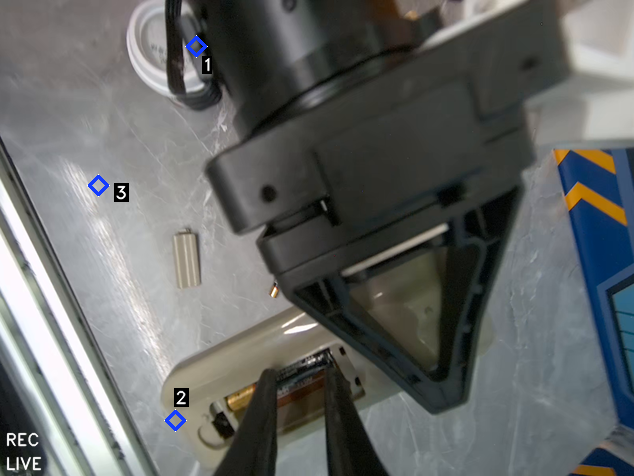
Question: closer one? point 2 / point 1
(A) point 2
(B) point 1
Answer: B

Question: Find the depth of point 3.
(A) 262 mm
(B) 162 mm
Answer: A

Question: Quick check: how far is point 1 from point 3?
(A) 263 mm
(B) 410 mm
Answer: A

